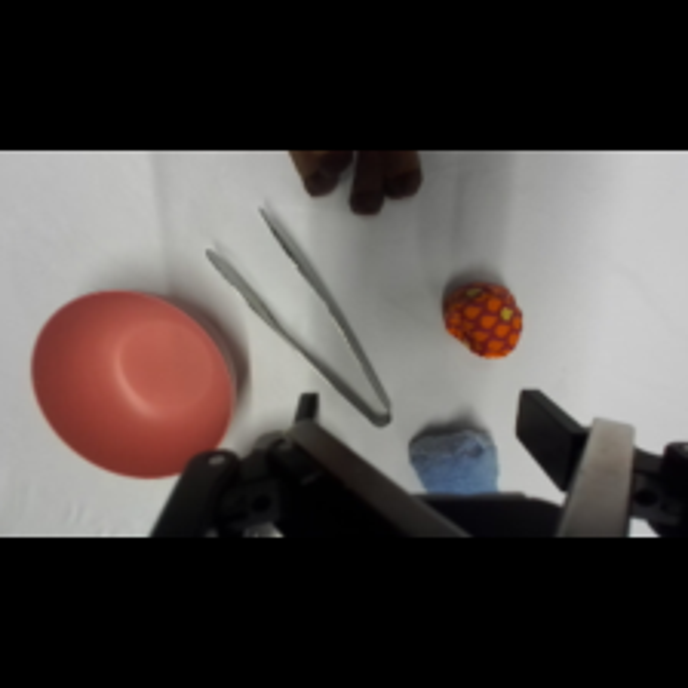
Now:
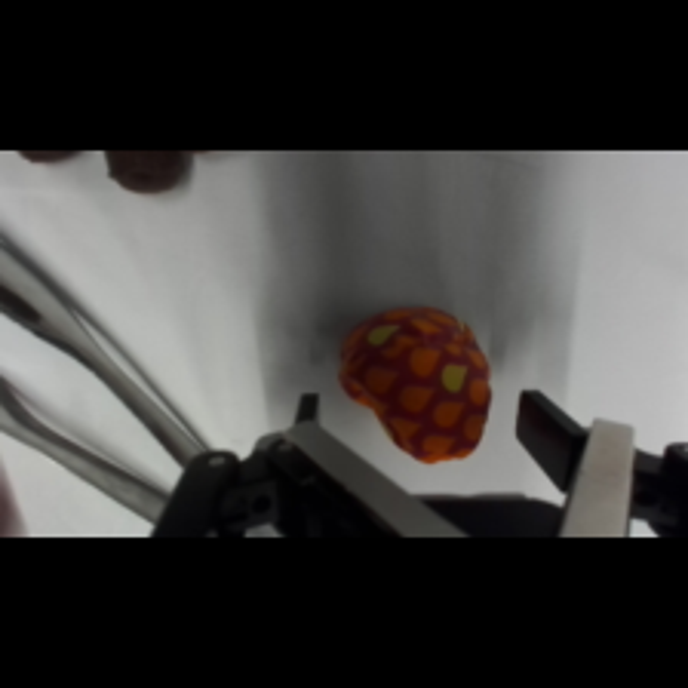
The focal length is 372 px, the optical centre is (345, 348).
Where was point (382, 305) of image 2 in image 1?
[463, 279]
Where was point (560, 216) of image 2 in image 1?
[559, 241]
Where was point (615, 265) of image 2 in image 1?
[586, 269]
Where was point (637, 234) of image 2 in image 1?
[598, 254]
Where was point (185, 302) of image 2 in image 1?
[364, 269]
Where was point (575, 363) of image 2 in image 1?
[561, 320]
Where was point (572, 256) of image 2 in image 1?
[564, 262]
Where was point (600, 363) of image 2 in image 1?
[574, 321]
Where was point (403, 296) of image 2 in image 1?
[474, 276]
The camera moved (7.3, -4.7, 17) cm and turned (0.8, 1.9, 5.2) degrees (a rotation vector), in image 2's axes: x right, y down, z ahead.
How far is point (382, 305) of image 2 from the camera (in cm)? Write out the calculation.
Match in image 1: (463, 279)
Lens distortion: small
Without the rotation = (463, 279) rotated by (-0.8, -1.9, -5.2) degrees = (443, 275)
Parallax in x = 443 - 382 = 61 px
Pixels from centre = 443 - 345 = 98 px
Depth = (focal length * move right - pixels from centre * move ahead) / parallax = (372 * 7.3 - 98 * 17) / 61 = (2715.6 - 1666) / 61 = 1049.6 / 61 = 17.2 cm
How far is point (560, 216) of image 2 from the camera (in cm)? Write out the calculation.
Match in image 1: (559, 241)
Lens distortion: small
Without the rotation = (559, 241) rotated by (-0.8, -1.9, -5.2) degrees = (532, 230)
Parallax in x = 532 - 560 = -28 px
Pixels from centre = 532 - 345 = 187 px
Depth = (focal length * move right - pixels from centre * move ahead) / parallax = (372 * 7.3 - 187 * 17) / (-28) = (2715.6 - 3179) / (-28) = -463.4 / (-28) = 16.6 cm
